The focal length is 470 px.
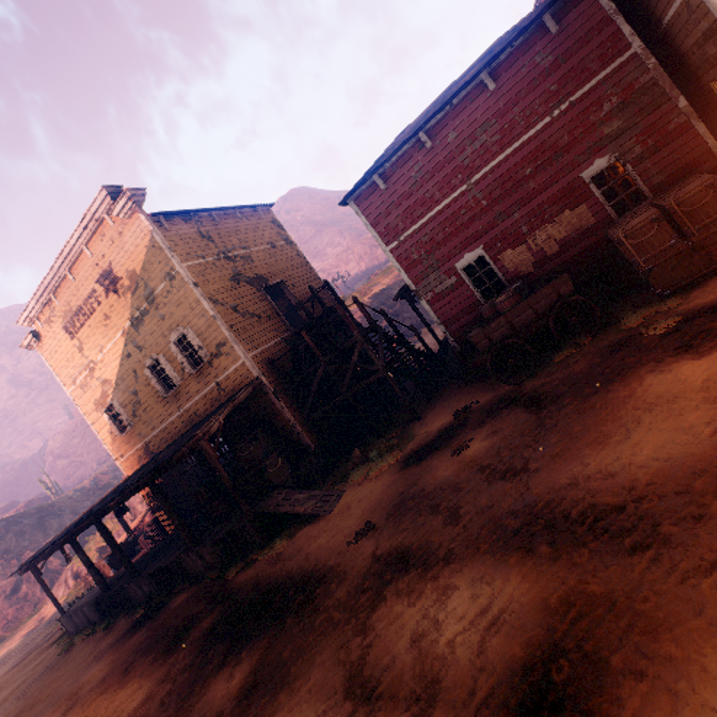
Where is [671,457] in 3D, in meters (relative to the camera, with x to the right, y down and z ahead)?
(3.77, 1.18, 5.98)

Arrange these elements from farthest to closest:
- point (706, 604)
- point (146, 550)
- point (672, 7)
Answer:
1. point (146, 550)
2. point (672, 7)
3. point (706, 604)

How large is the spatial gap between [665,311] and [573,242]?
3.64 metres

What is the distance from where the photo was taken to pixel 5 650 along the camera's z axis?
1174 inches

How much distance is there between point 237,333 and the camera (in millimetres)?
16436

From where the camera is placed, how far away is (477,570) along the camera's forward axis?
251 inches

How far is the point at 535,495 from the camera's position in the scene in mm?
7094

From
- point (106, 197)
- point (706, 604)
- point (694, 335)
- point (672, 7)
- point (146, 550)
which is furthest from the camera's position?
point (146, 550)

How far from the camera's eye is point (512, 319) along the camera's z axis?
1190 centimetres

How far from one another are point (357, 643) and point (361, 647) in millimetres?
178

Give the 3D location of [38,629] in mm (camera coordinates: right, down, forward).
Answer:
(-20325, 17046, 28864)

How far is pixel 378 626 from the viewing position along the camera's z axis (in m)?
6.62

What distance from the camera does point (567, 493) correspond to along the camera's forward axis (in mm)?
6615

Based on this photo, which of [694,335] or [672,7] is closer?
[694,335]

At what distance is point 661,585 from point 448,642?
2321 millimetres

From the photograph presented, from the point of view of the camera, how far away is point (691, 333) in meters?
8.55

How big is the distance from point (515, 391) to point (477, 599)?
21.8 ft

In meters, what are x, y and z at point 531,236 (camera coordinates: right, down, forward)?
(4.82, -3.48, 13.33)

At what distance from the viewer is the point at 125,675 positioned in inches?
444

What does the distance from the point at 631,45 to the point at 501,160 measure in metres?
3.64

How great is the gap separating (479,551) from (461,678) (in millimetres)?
1955

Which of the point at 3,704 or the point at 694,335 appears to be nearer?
the point at 694,335
